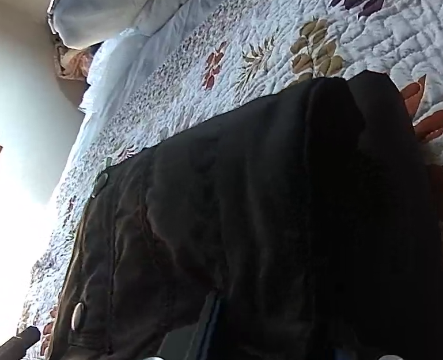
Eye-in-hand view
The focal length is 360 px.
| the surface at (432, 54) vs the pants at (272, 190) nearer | The pants at (272, 190). |
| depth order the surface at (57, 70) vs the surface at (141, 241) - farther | The surface at (57, 70). |
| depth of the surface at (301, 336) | 9 centimetres. |
